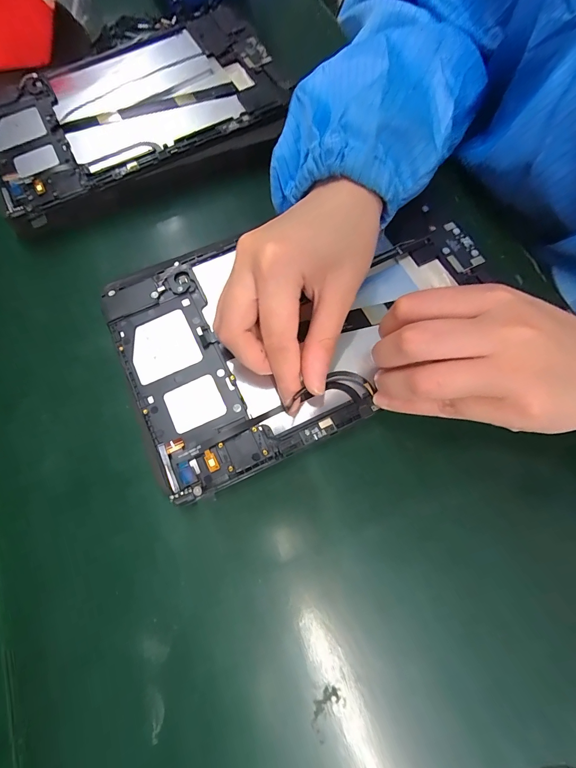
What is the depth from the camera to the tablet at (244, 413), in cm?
22.4
